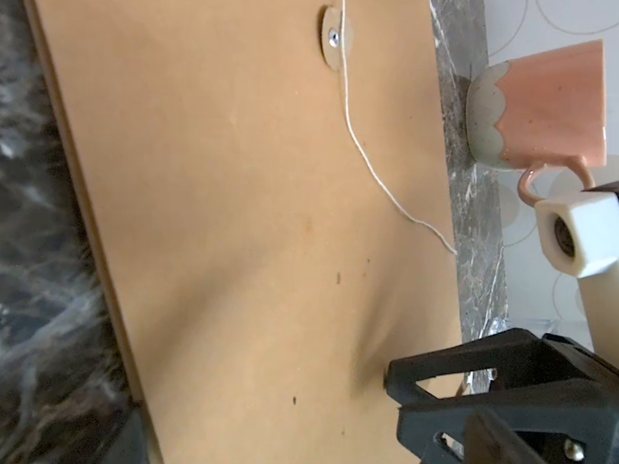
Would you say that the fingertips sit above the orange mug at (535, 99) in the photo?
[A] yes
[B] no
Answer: [B]
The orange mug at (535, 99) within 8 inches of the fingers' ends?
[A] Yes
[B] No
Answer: [B]
